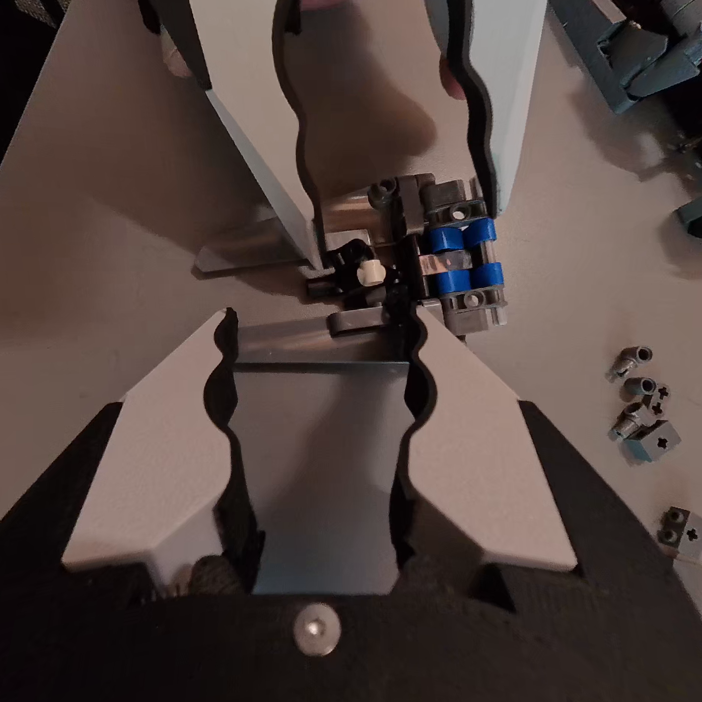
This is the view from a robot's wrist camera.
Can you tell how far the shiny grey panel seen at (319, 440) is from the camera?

Approximately 0.155 meters

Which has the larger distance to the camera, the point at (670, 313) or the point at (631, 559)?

The point at (670, 313)

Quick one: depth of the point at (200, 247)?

Approximately 0.156 meters

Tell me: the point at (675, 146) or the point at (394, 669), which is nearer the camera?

The point at (394, 669)

